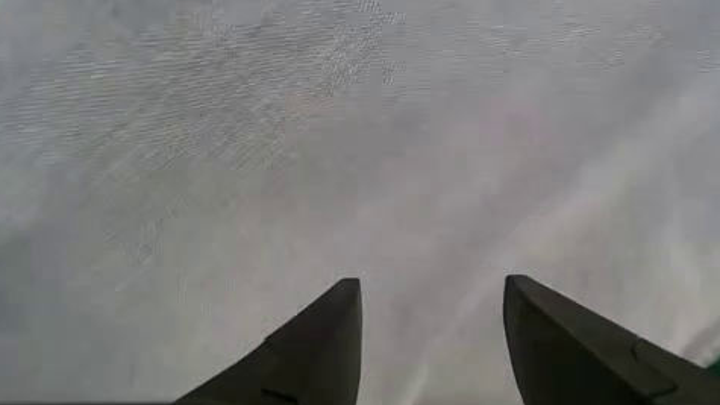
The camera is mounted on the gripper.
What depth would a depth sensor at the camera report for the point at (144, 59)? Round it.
Approx. 12 cm
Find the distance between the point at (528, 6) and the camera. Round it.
Approx. 14 cm
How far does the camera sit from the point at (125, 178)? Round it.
Approx. 13 cm
